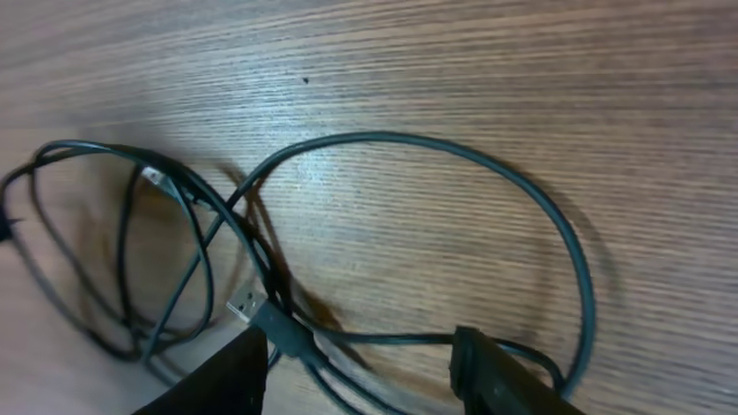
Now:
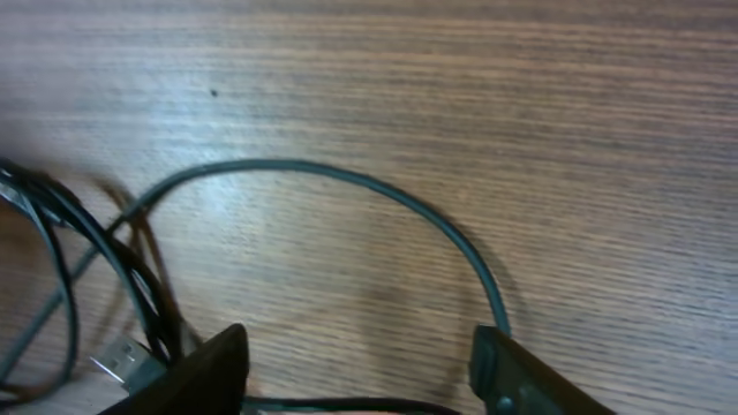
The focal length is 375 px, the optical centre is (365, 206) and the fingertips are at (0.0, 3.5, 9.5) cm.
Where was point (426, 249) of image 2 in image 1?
[504, 205]
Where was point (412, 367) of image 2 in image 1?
[494, 315]
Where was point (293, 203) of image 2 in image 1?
[379, 170]
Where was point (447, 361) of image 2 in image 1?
[528, 309]
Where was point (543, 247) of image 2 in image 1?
[628, 197]
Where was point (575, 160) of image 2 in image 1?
[664, 106]
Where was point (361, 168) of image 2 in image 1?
[440, 134]
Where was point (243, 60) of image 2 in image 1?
[328, 46]
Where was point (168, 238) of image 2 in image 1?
[276, 208]
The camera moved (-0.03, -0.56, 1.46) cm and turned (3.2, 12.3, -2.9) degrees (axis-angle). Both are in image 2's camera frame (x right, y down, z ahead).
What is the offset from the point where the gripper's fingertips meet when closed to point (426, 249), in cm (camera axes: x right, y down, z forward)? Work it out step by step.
Match in image 1: (504, 205)
Lens distortion: small
Without the rotation = (504, 205) rotated by (-3.2, -12.3, 2.9) degrees = (418, 230)
Parallax in y = 230 - 249 = -19 px
Pixels from centre = 230 - 206 = 24 px
Depth = (focal length × move down - pixels from centre × move ahead) / parallax = (375 × (-0.56) - 24 × 1.46) / (-19) = (-210 - 35.04) / (-19) = -245.04 / (-19) = 12.9 cm
Right of the camera = (x - centre x) × depth / focal length = (426 - 365) × 12.9 / 375 = 2.1 cm
Down from the camera = (y - centre y) × depth / focal length = (249 - 206) × 12.9 / 375 = 1.5 cm
From the fingertips = (right, down, depth) - fingertips = (2.1, 1.5, 12.9) - (0.0, 3.5, 9.5) = (2.1, -2.0, 3.4) cm
Is that point where the fingertips would close? no
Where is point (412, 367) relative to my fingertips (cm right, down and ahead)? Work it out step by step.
Match in image 1: (494, 315)
Lens distortion: small
Without the rotation = (494, 315) rotated by (-3.2, -12.3, 2.9) degrees = (405, 337)
Parallax in y = 337 - 367 = -30 px
Pixels from centre = 337 - 206 = 131 px
Depth = (focal length × move down - pixels from centre × move ahead) / parallax = (375 × (-0.56) - 131 × 1.46) / (-30) = (-210 - 191.26) / (-30) = -401.26 / (-30) = 13.4 cm
Right of the camera = (x - centre x) × depth / focal length = (412 - 365) × 13.4 / 375 = 1.7 cm
Down from the camera = (y - centre y) × depth / focal length = (367 - 206) × 13.4 / 375 = 5.8 cm
From the fingertips = (right, down, depth) - fingertips = (1.7, 5.8, 13.4) - (0.0, 3.5, 9.5) = (1.7, 2.3, 3.9) cm
Is that point where the fingertips would close? no
